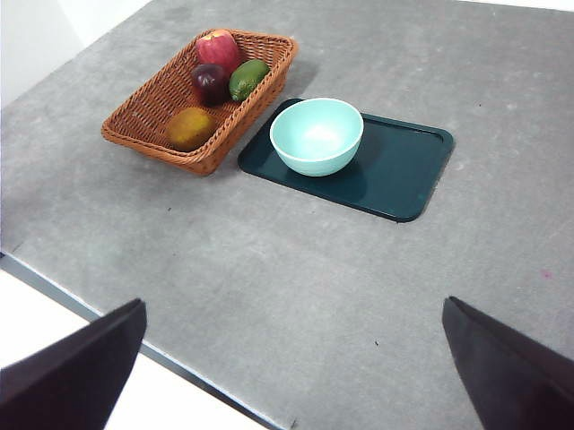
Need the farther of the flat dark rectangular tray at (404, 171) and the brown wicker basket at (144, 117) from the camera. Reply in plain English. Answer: Of the two, the flat dark rectangular tray at (404, 171) and the brown wicker basket at (144, 117), the farther is the brown wicker basket.
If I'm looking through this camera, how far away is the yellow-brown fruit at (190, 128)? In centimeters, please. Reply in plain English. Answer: Seen from the camera, the yellow-brown fruit at (190, 128) lies at a depth of 56.9 cm.
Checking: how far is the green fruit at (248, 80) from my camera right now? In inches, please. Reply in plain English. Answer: Relative to the camera, the green fruit at (248, 80) sits at a depth of 24.2 in.
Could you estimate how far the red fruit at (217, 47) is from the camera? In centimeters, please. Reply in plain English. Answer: Measured from the camera, the red fruit at (217, 47) is 64.8 cm away.
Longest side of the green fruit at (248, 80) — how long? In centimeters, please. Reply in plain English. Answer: The true length of the green fruit at (248, 80), not its pixel size, is 7.5 cm.
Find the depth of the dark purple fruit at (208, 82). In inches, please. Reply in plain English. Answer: Measured from the camera, the dark purple fruit at (208, 82) is 24.4 in away.
